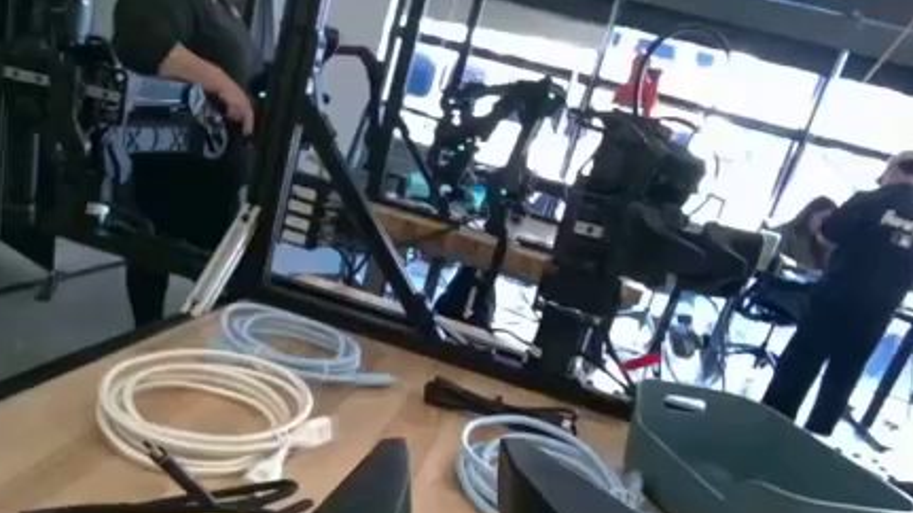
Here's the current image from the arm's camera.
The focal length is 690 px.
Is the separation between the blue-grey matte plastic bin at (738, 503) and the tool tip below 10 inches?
no
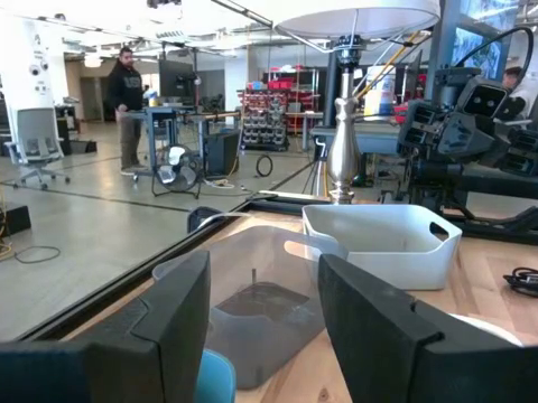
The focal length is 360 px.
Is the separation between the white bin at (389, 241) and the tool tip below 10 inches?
no
